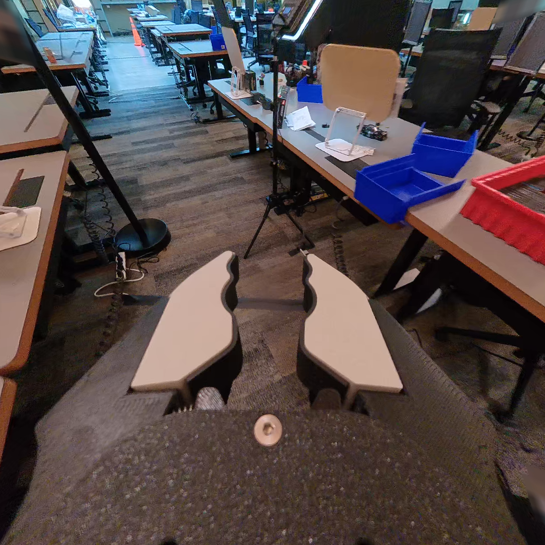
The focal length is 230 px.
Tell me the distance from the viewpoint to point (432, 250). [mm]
1672 mm

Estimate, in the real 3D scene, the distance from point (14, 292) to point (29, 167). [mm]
840 mm

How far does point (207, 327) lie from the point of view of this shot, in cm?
7.8 cm

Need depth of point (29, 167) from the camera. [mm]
1073 mm

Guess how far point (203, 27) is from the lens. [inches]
141.5 in

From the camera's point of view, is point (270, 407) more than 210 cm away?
no

